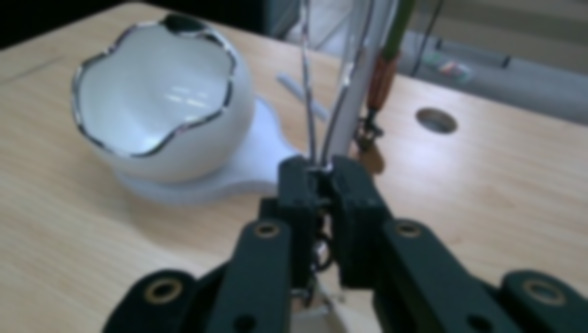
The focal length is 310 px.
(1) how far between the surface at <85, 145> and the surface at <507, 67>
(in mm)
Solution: 2252 millimeters
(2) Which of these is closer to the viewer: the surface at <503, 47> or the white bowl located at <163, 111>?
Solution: the white bowl located at <163, 111>
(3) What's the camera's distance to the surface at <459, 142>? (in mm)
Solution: 344 millimeters
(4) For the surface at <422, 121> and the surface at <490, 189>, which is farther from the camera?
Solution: the surface at <422, 121>
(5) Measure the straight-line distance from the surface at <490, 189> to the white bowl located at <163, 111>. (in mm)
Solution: 319 millimeters
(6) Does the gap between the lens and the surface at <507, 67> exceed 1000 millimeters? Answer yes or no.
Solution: yes
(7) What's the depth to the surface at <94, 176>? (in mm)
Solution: 272 millimeters
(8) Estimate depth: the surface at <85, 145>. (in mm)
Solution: 297 millimeters
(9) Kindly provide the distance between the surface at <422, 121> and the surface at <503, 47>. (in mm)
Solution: 1246 millimeters
